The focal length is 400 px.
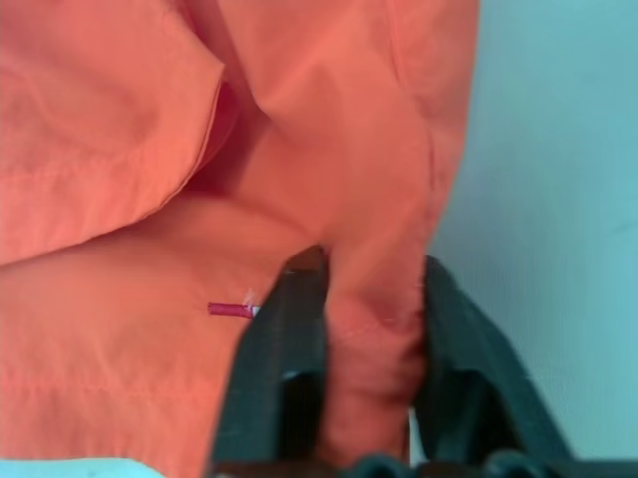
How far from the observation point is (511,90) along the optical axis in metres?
0.093

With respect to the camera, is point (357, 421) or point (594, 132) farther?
point (594, 132)

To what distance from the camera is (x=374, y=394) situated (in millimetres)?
63

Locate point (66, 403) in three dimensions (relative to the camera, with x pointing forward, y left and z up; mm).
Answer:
(107, 70, -45)

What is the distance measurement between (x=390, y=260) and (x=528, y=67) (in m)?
0.065

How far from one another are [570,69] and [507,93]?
1.5 centimetres

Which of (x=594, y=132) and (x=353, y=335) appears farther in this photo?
(x=594, y=132)

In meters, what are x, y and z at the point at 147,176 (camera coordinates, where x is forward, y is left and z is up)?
(0.101, 0.044, 0.016)

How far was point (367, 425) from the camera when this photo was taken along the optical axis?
6.3 cm

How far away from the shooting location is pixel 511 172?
0.302 ft

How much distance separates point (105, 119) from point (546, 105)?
0.115 meters

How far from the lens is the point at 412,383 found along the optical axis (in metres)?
0.064

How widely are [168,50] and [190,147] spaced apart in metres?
0.027

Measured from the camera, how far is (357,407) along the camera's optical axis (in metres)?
0.062

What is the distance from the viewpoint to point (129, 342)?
4.05 inches

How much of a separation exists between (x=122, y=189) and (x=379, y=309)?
3.03 inches

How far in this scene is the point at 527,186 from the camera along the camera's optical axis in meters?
0.091

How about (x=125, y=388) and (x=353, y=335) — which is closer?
(x=353, y=335)

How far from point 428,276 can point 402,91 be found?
3.4cm

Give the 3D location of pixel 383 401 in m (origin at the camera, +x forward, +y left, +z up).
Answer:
(0.063, -0.010, -0.026)

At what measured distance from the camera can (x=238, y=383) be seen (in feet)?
0.189
